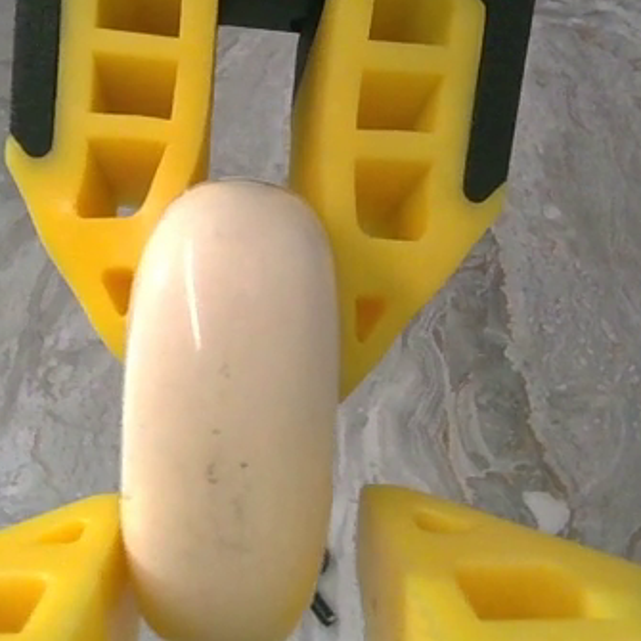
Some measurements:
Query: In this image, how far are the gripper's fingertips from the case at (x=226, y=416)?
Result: Approx. 0.028 meters.
